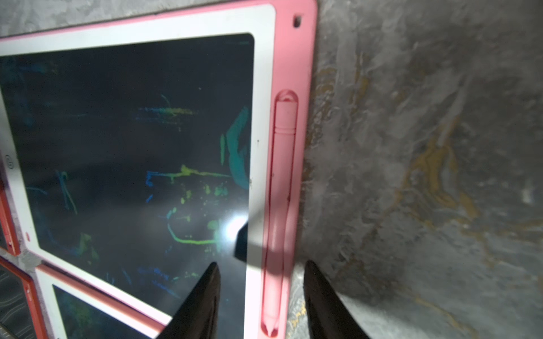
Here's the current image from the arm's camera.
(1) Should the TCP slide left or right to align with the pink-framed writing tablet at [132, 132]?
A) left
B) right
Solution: A
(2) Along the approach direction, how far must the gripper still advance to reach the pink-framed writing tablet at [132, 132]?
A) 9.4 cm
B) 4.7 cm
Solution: B
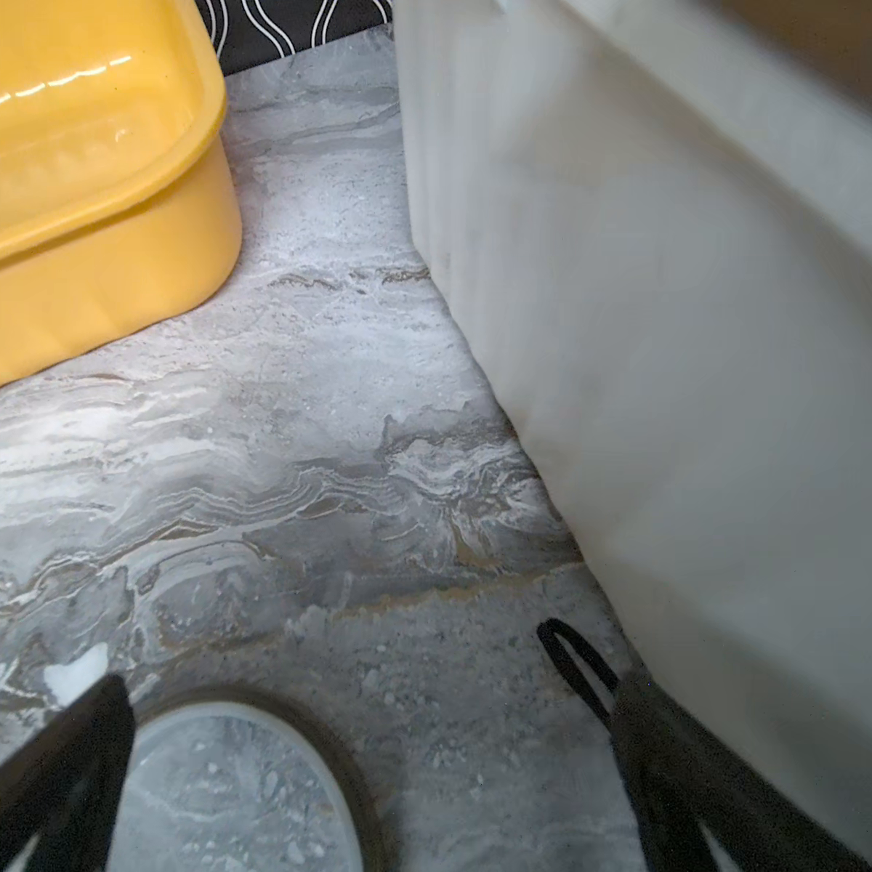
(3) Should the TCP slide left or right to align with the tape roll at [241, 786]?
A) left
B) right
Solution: A
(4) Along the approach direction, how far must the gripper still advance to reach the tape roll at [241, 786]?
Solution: 2.0 cm
